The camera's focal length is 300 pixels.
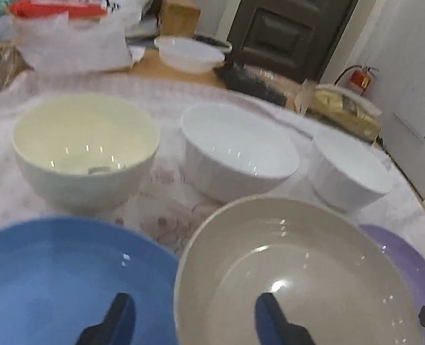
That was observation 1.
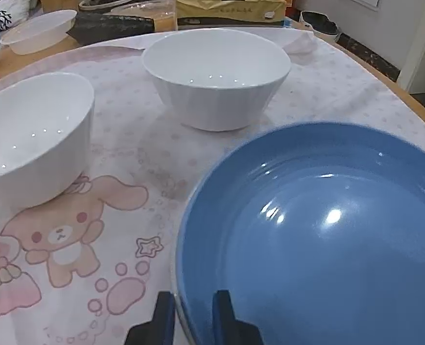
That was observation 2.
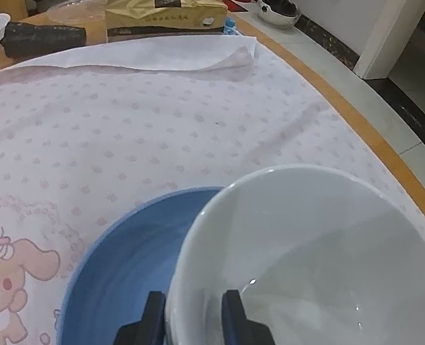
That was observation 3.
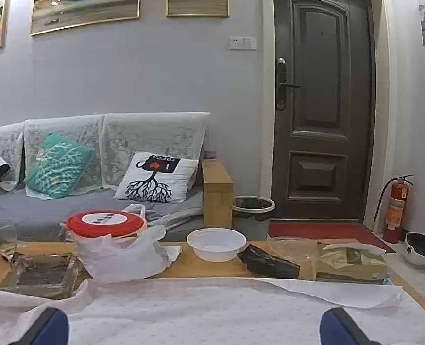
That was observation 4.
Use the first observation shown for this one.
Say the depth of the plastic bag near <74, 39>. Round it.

Approximately 34 centimeters.

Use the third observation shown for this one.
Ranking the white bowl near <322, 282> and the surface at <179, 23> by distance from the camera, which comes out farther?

The surface at <179, 23>.

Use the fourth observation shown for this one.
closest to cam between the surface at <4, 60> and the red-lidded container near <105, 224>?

The red-lidded container near <105, 224>.

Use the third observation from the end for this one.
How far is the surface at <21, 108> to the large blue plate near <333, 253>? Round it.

Approximately 26 centimeters.

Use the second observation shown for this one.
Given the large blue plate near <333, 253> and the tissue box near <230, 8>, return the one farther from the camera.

The tissue box.

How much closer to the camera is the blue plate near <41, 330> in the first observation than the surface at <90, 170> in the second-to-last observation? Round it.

9 centimeters.

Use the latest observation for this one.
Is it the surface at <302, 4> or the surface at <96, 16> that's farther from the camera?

The surface at <302, 4>.

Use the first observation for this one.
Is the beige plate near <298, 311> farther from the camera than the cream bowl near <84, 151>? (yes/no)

No.

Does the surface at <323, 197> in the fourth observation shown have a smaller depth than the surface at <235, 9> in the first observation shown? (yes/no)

No.

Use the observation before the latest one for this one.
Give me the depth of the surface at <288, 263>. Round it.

Approximately 14 centimeters.

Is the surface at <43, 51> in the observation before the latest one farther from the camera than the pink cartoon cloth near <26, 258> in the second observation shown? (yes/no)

Yes.

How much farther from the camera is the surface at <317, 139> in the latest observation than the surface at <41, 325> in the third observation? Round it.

197 centimeters.

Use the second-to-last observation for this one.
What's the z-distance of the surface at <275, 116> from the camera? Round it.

Approximately 31 centimeters.

